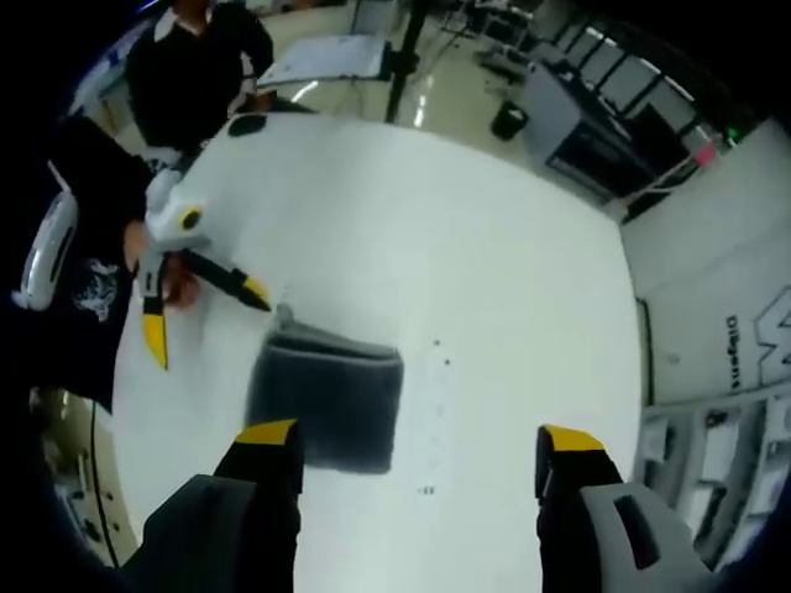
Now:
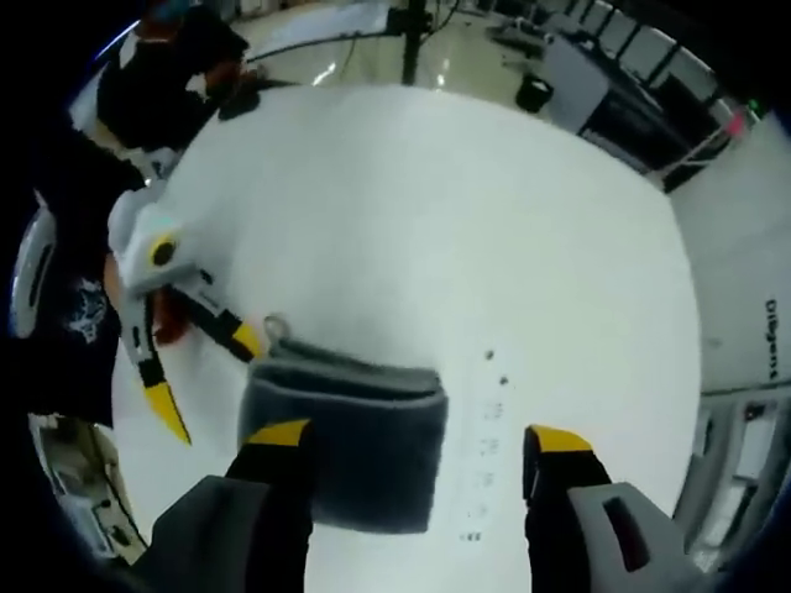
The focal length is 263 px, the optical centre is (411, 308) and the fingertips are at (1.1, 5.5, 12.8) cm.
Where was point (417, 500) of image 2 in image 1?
[380, 442]
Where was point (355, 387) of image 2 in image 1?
[339, 350]
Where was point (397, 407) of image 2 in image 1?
[367, 363]
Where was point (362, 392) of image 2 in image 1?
[345, 353]
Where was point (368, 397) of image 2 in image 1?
[348, 354]
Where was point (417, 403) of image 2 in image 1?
[380, 362]
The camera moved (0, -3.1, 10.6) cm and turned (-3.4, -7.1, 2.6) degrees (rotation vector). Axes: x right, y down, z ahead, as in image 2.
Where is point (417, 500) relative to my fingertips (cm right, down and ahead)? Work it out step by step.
In image 1: (380, 442)
Lens distortion: too large to triangulate
Estimated depth: about 17.8 cm
Right of the camera: about 0.5 cm
Down from the camera: about 16.2 cm
From the fingertips = (right, down, depth) - fingertips = (0.5, 16.2, 17.8) - (1.1, 5.5, 12.8) = (-0.6, 10.7, 5.0) cm
Would the fingertips close on that exact spot? no
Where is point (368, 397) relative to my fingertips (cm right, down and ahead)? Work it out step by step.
In image 1: (348, 354)
Lens distortion: small
Without the rotation = (348, 354) rotated by (3.4, 7.1, -2.6) degrees = (384, 339)
Disparity in y = 339 - 397 = -58 px
Pixels from centre = 339 - 308 = 31 px
Depth = (focal length * move down - pixels from centre * move ahead) / disparity = (263 * (-3.1) - 31 * 10.6) / (-58) = (-815.3 - 328.6) / (-58) = -1143.9 / (-58) = 19.7 cm
Right of the camera: about -3.4 cm
Down from the camera: about 7.0 cm
From the fingertips = (right, down, depth) - fingertips = (-3.4, 7.0, 19.7) - (1.1, 5.5, 12.8) = (-4.5, 1.5, 6.9) cm
Would the fingertips close on that exact spot? no
